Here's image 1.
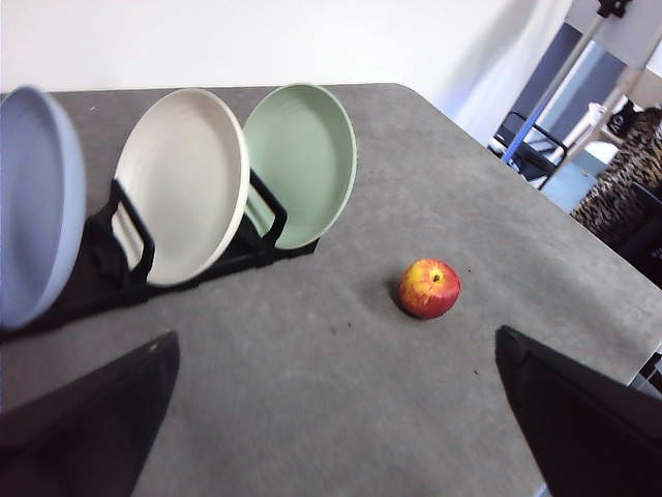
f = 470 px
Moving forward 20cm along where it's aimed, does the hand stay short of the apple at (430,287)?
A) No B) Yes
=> B
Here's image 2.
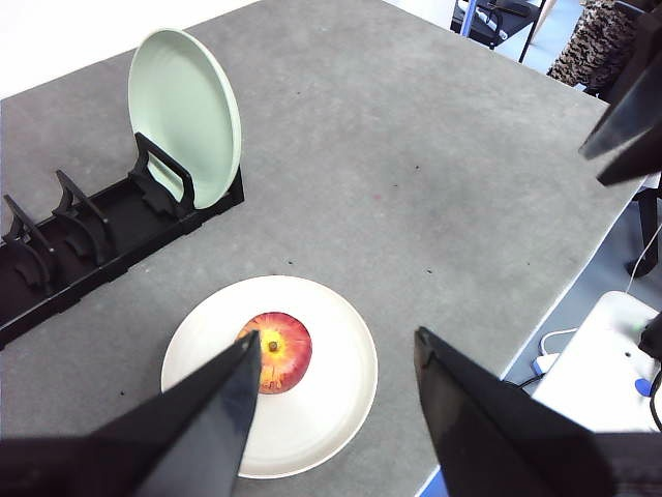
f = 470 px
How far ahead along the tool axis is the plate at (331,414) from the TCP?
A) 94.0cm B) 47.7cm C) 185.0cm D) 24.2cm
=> D
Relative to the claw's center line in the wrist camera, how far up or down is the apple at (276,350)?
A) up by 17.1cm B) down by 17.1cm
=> B
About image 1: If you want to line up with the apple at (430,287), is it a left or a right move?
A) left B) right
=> B
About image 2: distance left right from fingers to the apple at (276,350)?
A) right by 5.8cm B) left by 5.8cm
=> B
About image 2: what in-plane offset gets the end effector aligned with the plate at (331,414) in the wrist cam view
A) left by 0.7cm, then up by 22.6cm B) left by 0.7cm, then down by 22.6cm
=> B
